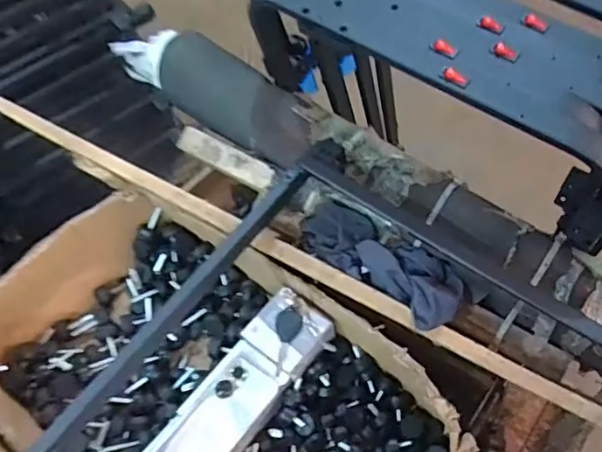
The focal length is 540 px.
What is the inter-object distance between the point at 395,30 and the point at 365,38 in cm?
3.4

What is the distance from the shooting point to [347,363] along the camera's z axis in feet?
2.364

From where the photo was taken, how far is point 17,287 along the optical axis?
775mm

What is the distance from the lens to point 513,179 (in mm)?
1504

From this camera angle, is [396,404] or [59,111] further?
[59,111]

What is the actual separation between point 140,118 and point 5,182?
0.335 m

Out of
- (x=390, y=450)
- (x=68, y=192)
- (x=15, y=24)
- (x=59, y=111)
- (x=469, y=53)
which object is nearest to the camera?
(x=469, y=53)

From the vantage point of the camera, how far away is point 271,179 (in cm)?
77.0

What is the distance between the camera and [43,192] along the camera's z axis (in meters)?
1.455

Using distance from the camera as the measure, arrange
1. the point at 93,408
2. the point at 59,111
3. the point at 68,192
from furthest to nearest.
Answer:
the point at 68,192, the point at 59,111, the point at 93,408

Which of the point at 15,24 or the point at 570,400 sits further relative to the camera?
the point at 15,24

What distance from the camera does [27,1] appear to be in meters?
1.165

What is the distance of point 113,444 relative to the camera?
29.14 inches

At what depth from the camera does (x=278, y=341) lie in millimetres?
684

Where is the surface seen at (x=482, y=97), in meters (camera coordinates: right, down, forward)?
(0.179, -0.126, 0.498)

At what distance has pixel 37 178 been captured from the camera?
4.711ft

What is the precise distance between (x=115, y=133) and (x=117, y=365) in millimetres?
927

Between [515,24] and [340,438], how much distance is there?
0.547 meters

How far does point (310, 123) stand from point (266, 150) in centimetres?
7.4

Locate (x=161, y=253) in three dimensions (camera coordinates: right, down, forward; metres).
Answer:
(-0.198, 0.039, 0.849)

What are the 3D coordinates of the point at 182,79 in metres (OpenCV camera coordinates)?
(-0.176, -0.230, 0.871)

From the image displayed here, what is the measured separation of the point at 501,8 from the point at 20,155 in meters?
1.198

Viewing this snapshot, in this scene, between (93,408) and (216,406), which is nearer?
(93,408)
